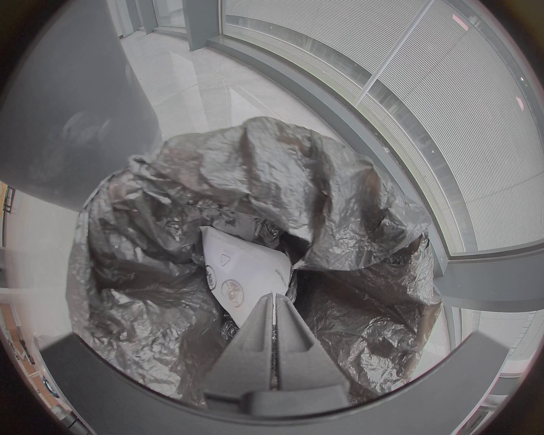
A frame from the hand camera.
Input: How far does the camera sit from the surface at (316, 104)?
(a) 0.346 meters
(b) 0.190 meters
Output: a
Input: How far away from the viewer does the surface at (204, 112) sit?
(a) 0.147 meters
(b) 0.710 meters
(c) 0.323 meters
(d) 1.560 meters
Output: c
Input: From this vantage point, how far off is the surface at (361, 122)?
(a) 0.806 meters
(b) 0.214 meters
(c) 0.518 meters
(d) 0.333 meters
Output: d
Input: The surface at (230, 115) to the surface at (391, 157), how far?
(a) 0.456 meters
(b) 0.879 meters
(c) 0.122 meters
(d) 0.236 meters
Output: a
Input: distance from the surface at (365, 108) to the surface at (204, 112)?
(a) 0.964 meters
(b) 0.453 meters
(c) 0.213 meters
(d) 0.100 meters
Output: b
